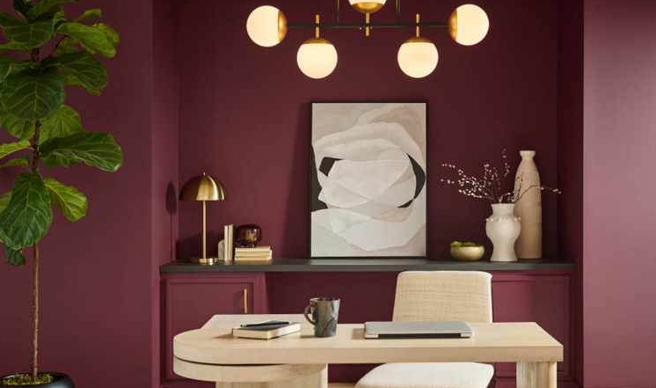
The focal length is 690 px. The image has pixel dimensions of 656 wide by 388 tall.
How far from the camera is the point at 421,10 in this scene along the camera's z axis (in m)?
4.63

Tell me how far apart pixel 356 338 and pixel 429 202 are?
2.36 m

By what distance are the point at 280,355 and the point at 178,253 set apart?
258cm

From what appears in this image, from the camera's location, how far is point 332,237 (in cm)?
459

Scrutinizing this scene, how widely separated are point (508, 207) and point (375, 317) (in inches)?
45.2

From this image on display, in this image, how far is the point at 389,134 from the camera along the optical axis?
15.1 feet

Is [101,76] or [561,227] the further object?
[561,227]

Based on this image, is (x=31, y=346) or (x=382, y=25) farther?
(x=31, y=346)

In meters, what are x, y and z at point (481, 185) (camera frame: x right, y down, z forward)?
(1.03, -0.06, 4.60)

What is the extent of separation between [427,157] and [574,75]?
1064mm

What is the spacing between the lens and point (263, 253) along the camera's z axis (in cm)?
433

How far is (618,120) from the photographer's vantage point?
3.97 meters

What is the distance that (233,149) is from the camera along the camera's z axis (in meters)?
4.68

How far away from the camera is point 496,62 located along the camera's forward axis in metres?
4.61

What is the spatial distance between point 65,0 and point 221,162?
1591 mm

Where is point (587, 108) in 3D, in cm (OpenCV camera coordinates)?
(152, -50, 399)

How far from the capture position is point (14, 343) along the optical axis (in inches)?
159

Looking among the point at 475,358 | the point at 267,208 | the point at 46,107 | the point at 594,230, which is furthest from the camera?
the point at 267,208

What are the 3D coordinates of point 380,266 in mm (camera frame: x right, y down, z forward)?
(313, 431, 4096)

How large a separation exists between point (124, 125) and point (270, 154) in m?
1.01

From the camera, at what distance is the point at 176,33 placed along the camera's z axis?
15.3ft

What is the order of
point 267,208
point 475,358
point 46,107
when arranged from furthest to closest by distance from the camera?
point 267,208 → point 46,107 → point 475,358

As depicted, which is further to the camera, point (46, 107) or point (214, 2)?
point (214, 2)
